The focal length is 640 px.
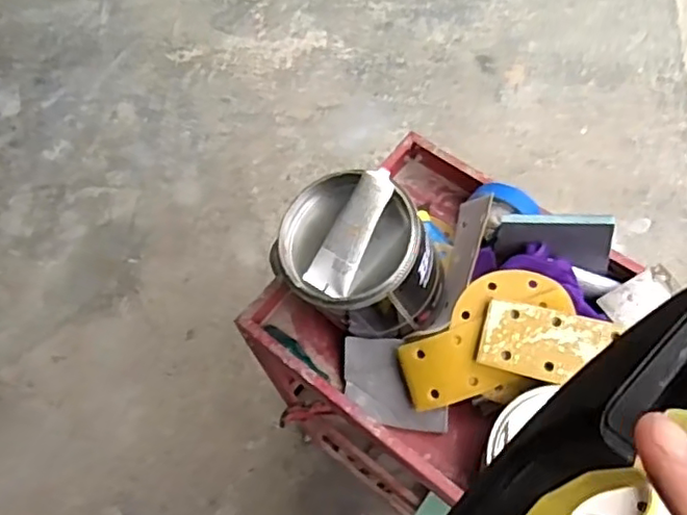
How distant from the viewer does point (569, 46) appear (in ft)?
6.12

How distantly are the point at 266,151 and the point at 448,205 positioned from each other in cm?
98.5

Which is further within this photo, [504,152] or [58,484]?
[504,152]

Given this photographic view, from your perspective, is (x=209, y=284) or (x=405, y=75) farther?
(x=405, y=75)

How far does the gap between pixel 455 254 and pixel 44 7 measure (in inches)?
75.68

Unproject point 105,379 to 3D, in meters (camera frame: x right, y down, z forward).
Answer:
(-0.561, 0.287, 1.531)

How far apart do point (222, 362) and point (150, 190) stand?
54.8cm

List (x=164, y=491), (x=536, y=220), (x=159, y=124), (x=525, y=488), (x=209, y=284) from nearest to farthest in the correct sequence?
(x=525, y=488)
(x=536, y=220)
(x=164, y=491)
(x=209, y=284)
(x=159, y=124)

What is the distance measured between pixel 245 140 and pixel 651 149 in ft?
3.49

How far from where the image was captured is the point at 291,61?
1.92 meters

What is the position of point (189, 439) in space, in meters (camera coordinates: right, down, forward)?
(-0.335, 0.397, 1.421)

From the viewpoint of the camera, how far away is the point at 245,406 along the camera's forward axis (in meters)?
1.44

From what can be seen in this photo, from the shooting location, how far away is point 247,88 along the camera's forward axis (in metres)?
1.87

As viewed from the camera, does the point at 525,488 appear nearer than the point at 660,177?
Yes

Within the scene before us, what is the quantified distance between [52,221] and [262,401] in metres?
0.79

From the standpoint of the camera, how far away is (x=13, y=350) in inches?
62.71

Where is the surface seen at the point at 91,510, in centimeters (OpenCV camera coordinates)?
(-53.6, 53.7, 138.9)

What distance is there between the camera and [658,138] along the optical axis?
163.7 cm

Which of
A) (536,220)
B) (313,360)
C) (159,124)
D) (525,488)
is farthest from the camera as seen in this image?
(159,124)

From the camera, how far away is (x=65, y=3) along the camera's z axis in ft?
6.92

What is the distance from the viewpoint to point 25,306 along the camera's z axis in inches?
64.67

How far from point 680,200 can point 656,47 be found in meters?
0.52

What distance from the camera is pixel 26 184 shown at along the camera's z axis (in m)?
1.78
